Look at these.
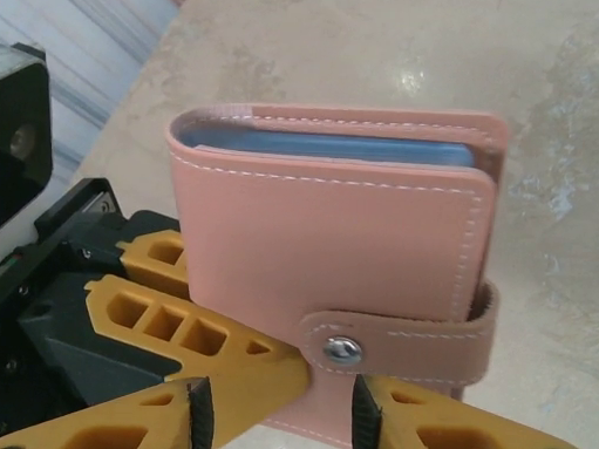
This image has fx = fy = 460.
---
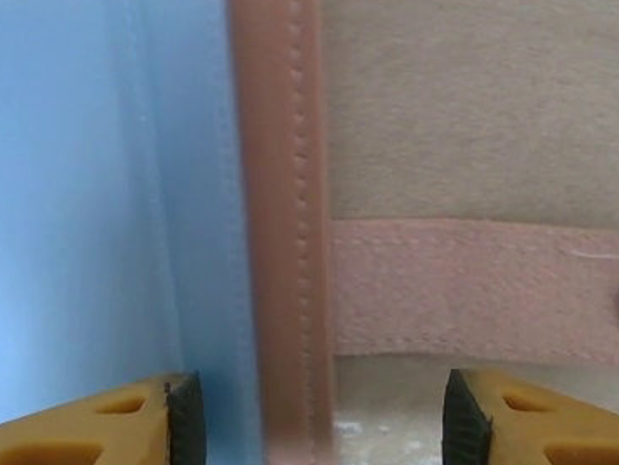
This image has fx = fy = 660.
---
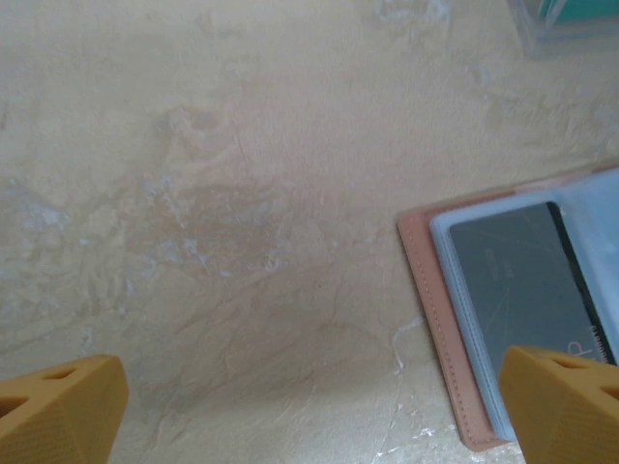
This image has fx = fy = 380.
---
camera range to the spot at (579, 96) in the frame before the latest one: 9 centimetres
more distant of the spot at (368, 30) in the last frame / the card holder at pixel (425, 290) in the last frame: the spot at (368, 30) in the last frame
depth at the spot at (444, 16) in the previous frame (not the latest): 9 centimetres
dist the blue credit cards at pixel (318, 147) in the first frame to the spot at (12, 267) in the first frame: 10 centimetres
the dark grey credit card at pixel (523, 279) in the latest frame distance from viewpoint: 16 centimetres
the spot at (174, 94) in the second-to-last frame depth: 9 centimetres
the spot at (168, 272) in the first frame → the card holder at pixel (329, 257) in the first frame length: 6 centimetres
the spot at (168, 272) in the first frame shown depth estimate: 14 centimetres
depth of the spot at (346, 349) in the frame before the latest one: 10 centimetres
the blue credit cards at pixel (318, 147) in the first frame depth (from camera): 11 centimetres
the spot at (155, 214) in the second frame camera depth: 10 centimetres
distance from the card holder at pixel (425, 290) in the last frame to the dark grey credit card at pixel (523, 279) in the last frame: 4 centimetres
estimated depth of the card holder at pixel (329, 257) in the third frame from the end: 10 centimetres
